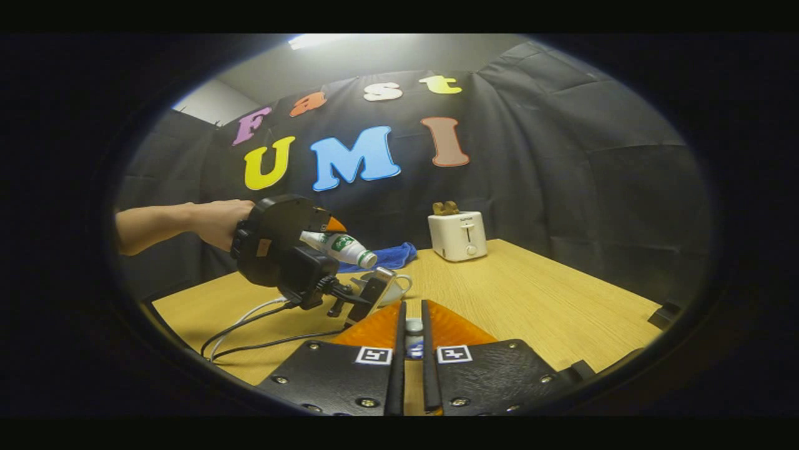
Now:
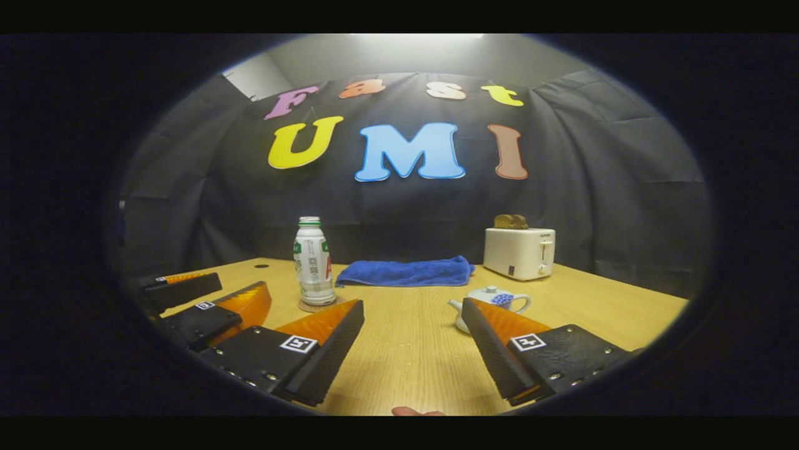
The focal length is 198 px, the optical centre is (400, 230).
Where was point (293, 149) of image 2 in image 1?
[262, 171]
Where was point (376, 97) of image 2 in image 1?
[320, 111]
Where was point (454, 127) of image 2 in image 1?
[388, 129]
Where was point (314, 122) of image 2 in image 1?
[273, 145]
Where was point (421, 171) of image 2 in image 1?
[363, 175]
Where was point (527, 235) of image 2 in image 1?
[447, 221]
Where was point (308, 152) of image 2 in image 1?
[273, 173]
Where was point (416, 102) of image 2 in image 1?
[354, 110]
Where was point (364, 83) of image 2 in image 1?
[309, 98]
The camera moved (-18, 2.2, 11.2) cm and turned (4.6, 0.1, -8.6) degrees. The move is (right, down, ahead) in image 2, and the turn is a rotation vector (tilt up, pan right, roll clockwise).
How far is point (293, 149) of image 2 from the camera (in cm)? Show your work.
Match in image 1: (262, 171)
Lens distortion: too large to triangulate
Depth ≈ 67.8 cm
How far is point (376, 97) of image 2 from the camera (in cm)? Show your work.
Match in image 1: (320, 111)
Lens distortion: too large to triangulate
Depth ≈ 68.2 cm
